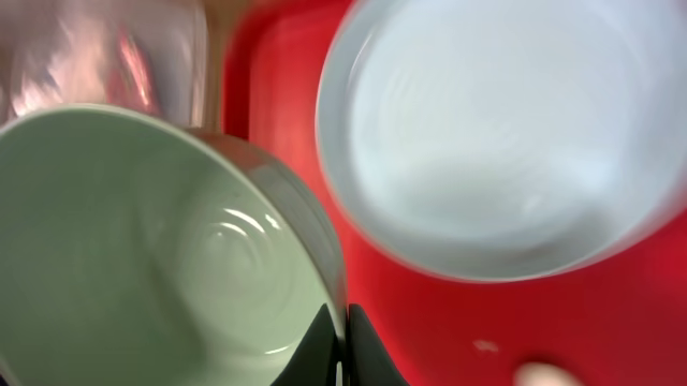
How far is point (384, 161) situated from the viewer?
212mm

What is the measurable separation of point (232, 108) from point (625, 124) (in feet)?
0.775

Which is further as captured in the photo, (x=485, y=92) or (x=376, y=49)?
(x=376, y=49)

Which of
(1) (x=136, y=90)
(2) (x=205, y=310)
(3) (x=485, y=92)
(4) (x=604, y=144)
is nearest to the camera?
(2) (x=205, y=310)

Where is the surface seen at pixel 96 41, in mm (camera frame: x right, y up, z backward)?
(-225, 139, -318)

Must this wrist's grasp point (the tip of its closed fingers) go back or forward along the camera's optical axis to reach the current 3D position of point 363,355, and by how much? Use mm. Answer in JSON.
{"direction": "back", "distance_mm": 31}

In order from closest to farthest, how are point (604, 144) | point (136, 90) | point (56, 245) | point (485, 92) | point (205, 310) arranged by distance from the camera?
1. point (56, 245)
2. point (205, 310)
3. point (604, 144)
4. point (485, 92)
5. point (136, 90)

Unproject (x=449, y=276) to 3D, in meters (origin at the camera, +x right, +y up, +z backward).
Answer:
(0.057, -0.044, -0.182)

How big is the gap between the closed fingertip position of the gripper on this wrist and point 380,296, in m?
0.123

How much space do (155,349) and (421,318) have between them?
137mm

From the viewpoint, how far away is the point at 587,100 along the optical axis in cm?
16.8

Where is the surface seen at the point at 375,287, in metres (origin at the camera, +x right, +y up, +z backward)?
(0.022, -0.059, -0.213)

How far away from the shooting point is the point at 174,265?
0.137m

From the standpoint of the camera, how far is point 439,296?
196mm

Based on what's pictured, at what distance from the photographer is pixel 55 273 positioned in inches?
4.63

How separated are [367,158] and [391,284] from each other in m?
0.078

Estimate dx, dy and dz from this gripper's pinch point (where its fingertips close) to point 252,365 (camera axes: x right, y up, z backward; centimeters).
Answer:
(-3.3, -3.2, -3.9)

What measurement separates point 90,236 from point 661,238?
0.236 metres

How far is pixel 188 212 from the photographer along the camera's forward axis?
0.131 meters

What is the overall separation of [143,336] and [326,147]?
132 millimetres

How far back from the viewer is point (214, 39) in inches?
11.27

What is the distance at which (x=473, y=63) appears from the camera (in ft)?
0.630

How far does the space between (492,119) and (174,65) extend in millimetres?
258

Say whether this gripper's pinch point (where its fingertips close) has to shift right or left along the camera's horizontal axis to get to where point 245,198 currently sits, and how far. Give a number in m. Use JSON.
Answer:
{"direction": "left", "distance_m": 0.034}

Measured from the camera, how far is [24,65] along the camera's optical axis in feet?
1.289

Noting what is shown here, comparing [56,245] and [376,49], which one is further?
[376,49]

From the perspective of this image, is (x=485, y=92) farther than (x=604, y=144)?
Yes
